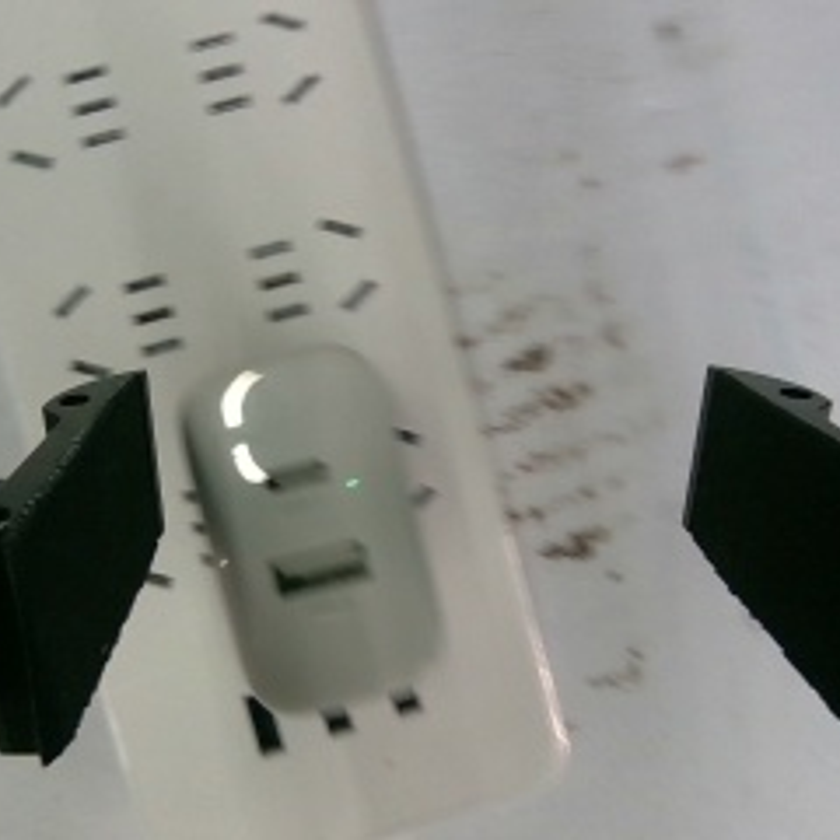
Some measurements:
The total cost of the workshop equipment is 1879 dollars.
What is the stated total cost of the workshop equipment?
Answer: The total cost of the workshop equipment is 1879 dollars.
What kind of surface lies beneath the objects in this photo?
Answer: A stained, pale grey surface
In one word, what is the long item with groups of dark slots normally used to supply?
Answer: Electricity
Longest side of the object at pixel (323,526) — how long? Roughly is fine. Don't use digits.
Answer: Three inches
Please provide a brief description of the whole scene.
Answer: A white power strip with several groups of dark socket slots extends across the left side of the view, with a glossy, rounded, pale piece bearing two rectangular slots on it. Brown marks are visible on the pale grey surface to its right. Two black gripper fingers appear at the left and right edges.
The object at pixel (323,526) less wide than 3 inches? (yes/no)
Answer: Yes
